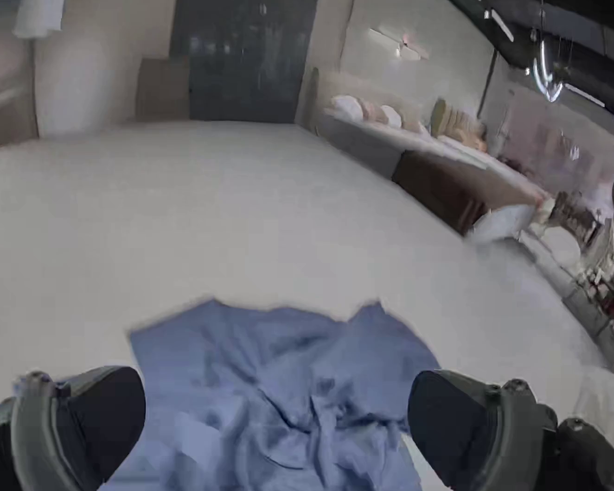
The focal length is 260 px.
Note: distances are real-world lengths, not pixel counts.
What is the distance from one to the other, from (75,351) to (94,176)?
49.3cm

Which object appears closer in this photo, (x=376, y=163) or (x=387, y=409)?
(x=387, y=409)

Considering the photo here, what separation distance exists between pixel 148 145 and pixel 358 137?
1.901 metres

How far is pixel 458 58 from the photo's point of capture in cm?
327.6

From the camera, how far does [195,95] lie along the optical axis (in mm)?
2181

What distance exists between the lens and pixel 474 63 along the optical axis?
137.16 inches

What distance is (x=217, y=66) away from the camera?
6.890ft

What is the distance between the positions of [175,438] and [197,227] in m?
0.328

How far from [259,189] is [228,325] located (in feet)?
1.226

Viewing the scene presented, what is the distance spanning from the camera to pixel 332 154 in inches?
38.72

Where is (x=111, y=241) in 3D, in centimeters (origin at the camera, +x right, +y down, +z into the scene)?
(-30.3, -0.7, 33.7)

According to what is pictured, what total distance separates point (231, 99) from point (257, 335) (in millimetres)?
2759

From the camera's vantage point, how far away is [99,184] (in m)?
0.461

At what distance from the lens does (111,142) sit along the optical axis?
2.273 feet

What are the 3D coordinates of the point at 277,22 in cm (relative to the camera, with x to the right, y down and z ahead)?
(-23.4, -229.2, 207.0)

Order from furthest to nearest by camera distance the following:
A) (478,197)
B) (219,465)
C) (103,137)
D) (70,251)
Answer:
(478,197) → (103,137) → (70,251) → (219,465)

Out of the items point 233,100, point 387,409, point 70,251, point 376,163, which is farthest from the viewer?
point 233,100

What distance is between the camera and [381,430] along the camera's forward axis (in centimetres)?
21.1

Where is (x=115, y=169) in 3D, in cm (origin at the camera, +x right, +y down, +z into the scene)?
(-48.1, -19.6, 53.1)

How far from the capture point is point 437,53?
3056mm

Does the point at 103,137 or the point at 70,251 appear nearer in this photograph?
the point at 70,251

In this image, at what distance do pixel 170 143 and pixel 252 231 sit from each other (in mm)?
565

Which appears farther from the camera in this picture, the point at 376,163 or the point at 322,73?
the point at 322,73
